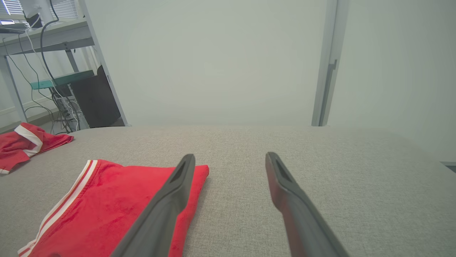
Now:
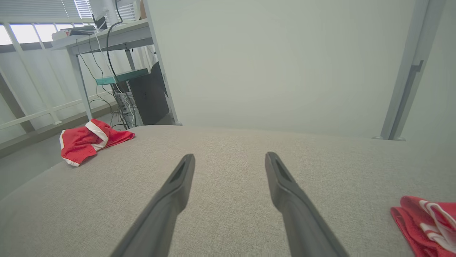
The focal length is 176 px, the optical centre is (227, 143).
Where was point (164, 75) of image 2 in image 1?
[108, 76]
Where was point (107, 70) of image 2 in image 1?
[43, 73]
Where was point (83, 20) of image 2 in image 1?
[13, 16]
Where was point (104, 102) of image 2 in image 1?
[43, 109]
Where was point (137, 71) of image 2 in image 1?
[80, 73]
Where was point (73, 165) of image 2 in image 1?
[2, 172]
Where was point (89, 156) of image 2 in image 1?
[21, 163]
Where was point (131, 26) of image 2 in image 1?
[70, 25]
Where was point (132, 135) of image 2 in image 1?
[71, 138]
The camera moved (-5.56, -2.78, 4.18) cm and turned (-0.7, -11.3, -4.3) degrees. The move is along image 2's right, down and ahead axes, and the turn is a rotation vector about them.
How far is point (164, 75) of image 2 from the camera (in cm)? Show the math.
In image 1: (108, 76)
Lens distortion: small
Corrected for the turn = (108, 76) rotated by (0.7, 11.3, 4.3) degrees = (157, 74)
Shift in x = 157 - 164 = -7 px, too small to triangulate
Depth by eye ≈ 93.6 cm
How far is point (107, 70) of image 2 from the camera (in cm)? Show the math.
In image 1: (43, 73)
Lens distortion: too large to triangulate
Depth by eye ≈ 250.7 cm
